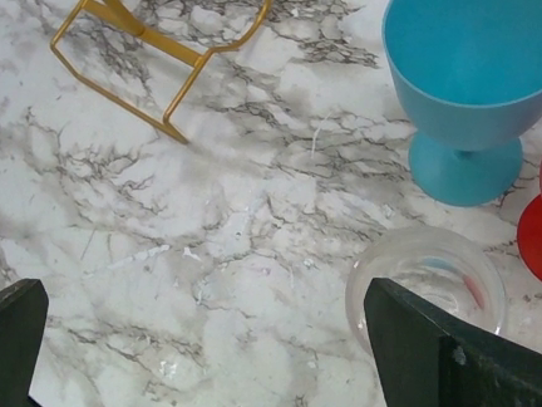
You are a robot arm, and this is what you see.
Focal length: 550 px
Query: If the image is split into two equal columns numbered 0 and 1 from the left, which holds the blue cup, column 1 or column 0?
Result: column 1
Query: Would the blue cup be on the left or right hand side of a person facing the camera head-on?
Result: left
